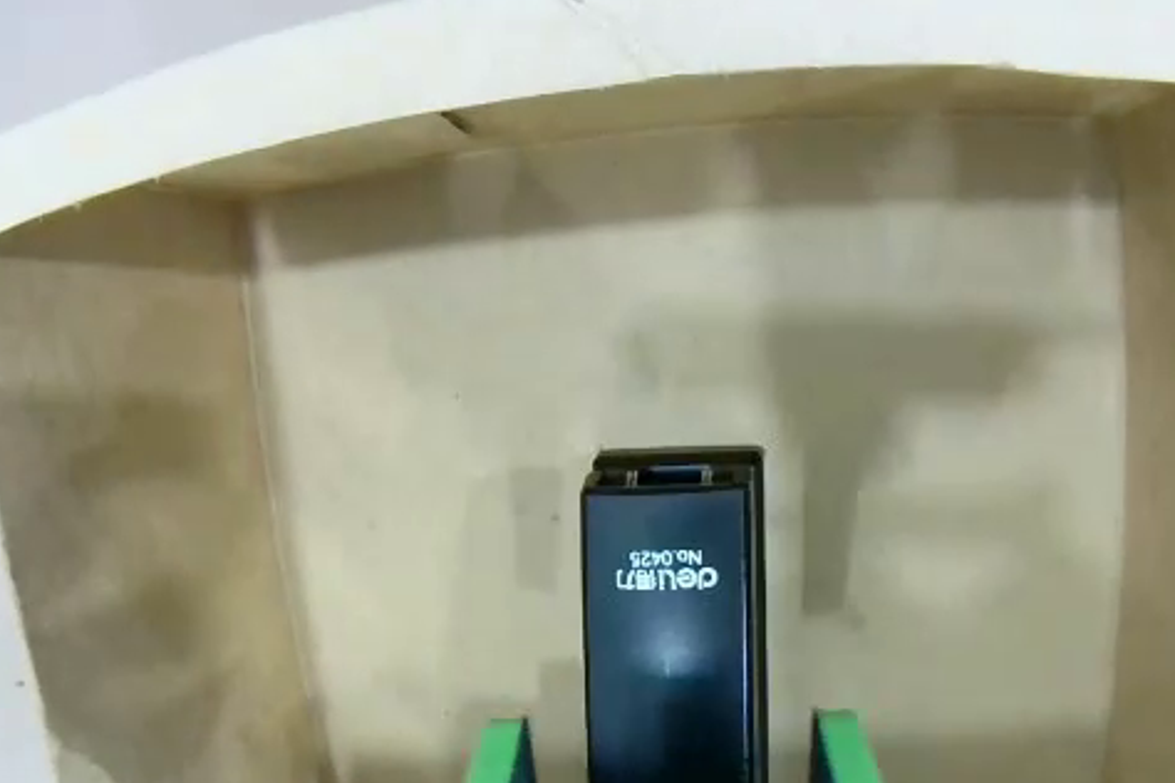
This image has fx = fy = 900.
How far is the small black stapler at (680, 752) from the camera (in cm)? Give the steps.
Physical size ≈ 2.6 cm
Endpoints: (587, 755), (766, 751)
Size in the image = sqrt((766 - 587)^2 + (755 - 751)^2) = 179 px
Distance from the camera = focal length * physical size / size in the image = 900 * 2.6 / 179 = 13.1 cm
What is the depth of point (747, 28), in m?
0.080
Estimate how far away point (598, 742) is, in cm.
12.9
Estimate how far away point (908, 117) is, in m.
0.156
